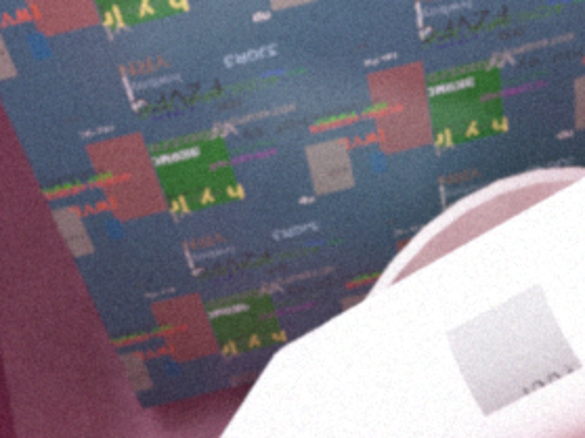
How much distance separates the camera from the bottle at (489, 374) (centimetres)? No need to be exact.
31 cm
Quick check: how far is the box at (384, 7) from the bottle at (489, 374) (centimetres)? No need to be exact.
9 cm
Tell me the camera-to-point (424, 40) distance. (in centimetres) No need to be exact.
36 cm
